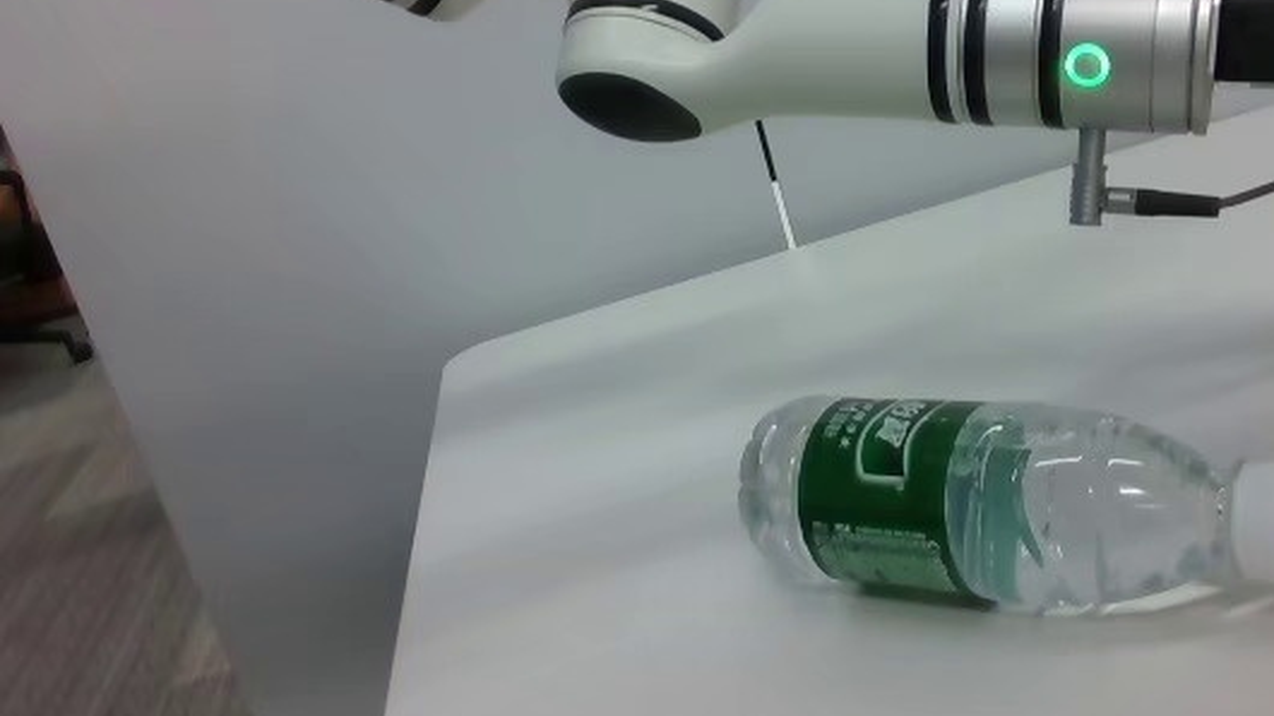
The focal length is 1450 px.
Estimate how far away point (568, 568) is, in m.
0.54
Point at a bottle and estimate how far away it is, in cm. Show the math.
Location: (1034, 508)
Edge pixels: (1021, 605), (1046, 407)
Apparent span = √((1046 − 1021)² + (605 − 407)²) = 200 px
True span ≈ 5.8 cm
Distance = focal length × true span ÷ apparent span = 1450 × 5.8 ÷ 200 = 42.0 cm
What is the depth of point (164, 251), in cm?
82.1
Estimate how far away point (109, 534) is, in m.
2.82
